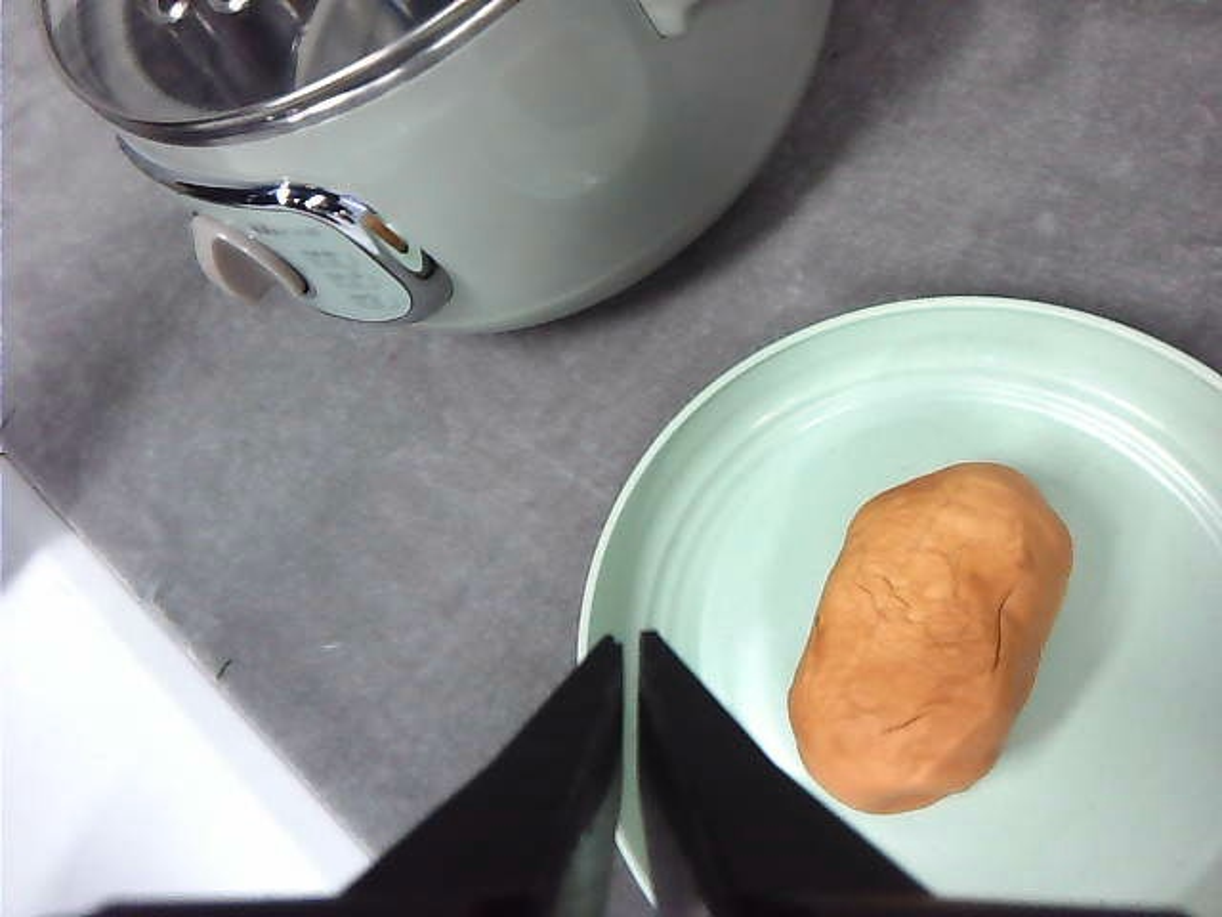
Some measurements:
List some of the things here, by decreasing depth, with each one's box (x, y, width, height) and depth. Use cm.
light green plate: [579, 298, 643, 617]; 27.5 cm
orange clay lump: [789, 462, 284, 352]; 19.9 cm

